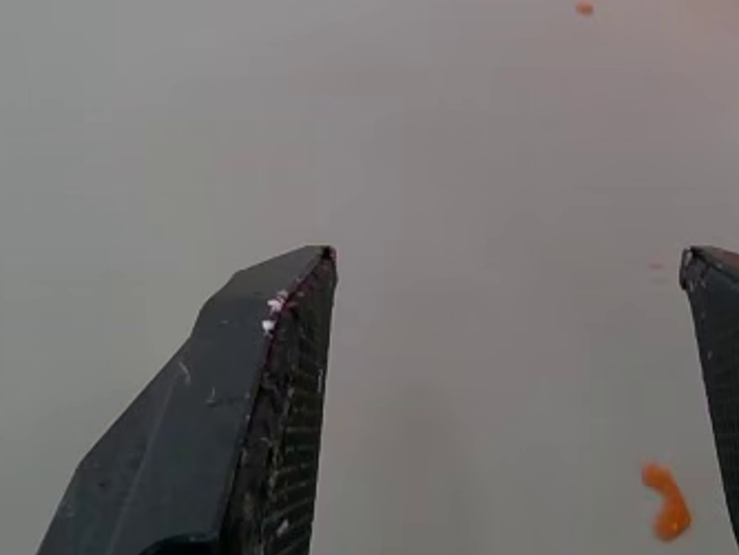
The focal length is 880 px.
- nearest pick (the spot at pixel (195, 414), the spot at pixel (598, 14)): The spot at pixel (195, 414)
- foreground pick, the spot at pixel (494, 465) vs the spot at pixel (737, 485): The spot at pixel (737, 485)
- the spot at pixel (268, 505) depth from viewpoint: 7.2 cm
